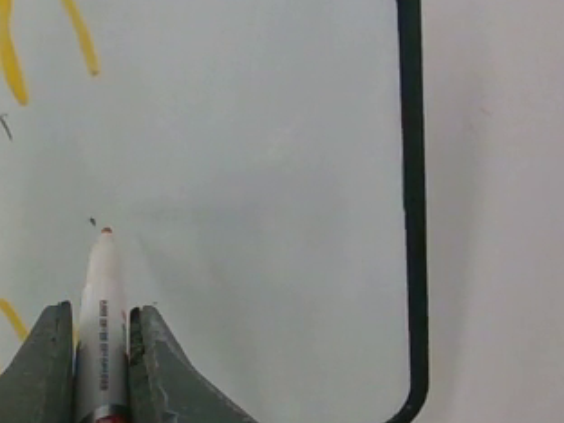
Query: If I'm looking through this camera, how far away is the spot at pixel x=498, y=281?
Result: 13.5 in
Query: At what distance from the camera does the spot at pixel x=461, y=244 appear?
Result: 13.8 in
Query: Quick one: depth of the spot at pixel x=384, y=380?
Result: 10.7 in
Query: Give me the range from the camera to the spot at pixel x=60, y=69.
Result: 8.2 in
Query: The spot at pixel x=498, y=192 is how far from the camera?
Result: 14.4 in
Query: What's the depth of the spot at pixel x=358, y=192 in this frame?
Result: 9.6 in
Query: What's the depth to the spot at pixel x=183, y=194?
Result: 9.1 in
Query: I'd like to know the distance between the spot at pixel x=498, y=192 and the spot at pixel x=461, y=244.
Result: 1.3 in
